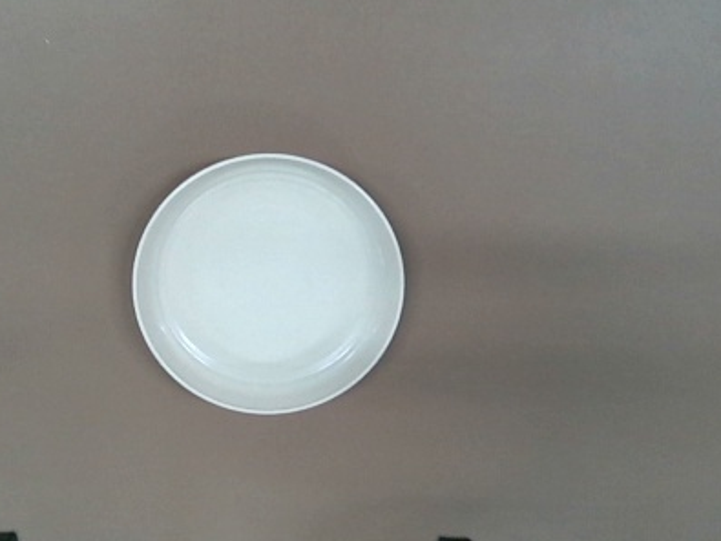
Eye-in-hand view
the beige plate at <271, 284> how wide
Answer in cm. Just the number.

19.9

